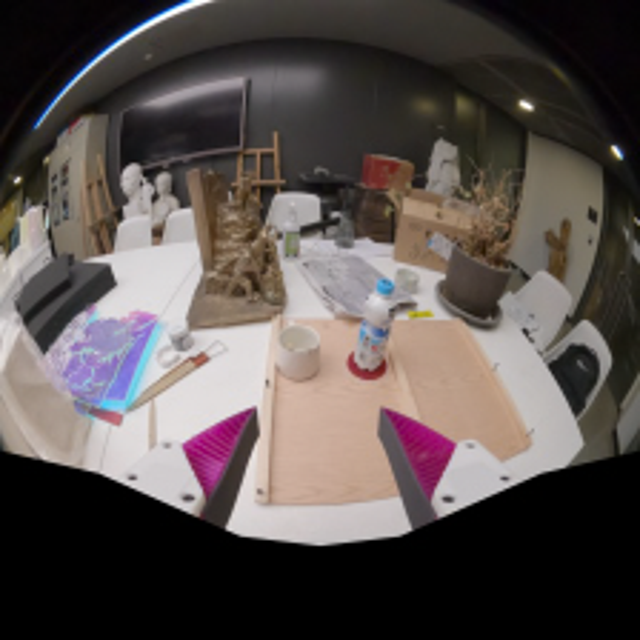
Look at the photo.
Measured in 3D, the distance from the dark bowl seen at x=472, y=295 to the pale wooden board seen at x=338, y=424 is fifty-seven centimetres.
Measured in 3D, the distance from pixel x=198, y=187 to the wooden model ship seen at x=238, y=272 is twenty-six centimetres.
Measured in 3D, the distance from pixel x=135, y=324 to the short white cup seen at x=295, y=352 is forty-seven centimetres.
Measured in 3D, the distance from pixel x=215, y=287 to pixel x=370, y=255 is sixty-six centimetres.
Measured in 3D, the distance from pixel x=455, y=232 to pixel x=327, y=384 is eighty centimetres.
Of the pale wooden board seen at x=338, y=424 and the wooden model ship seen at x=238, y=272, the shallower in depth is the pale wooden board.
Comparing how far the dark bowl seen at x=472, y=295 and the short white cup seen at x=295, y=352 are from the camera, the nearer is the short white cup.
